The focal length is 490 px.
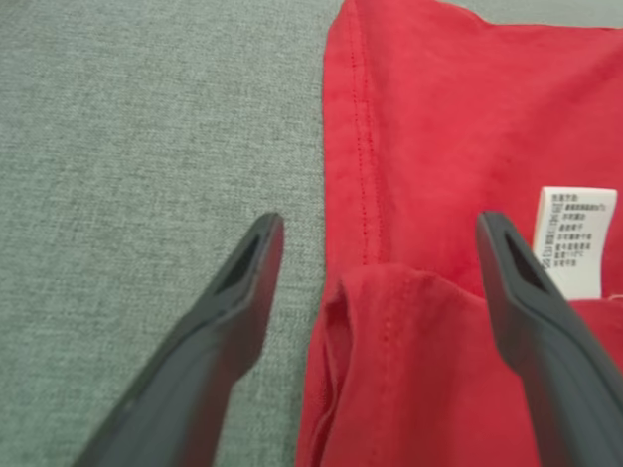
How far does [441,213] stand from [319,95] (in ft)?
0.235

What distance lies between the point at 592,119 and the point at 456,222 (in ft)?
0.326

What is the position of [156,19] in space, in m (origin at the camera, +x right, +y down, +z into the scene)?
(-0.064, -0.089, 0.203)

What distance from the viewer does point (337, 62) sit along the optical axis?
0.191 m

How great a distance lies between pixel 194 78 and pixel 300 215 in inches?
2.86

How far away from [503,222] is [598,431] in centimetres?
4.7

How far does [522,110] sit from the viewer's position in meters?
0.176

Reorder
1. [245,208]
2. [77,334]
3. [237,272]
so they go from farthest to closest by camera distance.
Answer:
[245,208] → [77,334] → [237,272]

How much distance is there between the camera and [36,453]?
0.108 meters

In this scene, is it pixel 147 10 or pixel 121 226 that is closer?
pixel 121 226

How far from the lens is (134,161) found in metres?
0.153

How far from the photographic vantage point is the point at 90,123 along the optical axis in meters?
0.161

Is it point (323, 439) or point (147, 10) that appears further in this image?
point (147, 10)

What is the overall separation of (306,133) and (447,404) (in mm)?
101

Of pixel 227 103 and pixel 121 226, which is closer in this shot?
pixel 121 226

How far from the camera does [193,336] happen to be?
78 mm

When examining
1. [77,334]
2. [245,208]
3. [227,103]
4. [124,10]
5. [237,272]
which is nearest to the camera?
[237,272]

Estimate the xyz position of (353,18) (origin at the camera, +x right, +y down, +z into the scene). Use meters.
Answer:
(0.018, -0.094, 0.203)

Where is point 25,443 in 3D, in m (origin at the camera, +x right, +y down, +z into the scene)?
(-0.060, 0.045, 0.109)

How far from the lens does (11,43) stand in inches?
7.24

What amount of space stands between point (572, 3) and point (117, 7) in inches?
10.79

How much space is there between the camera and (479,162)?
6.11 inches

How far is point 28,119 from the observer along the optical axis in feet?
0.525
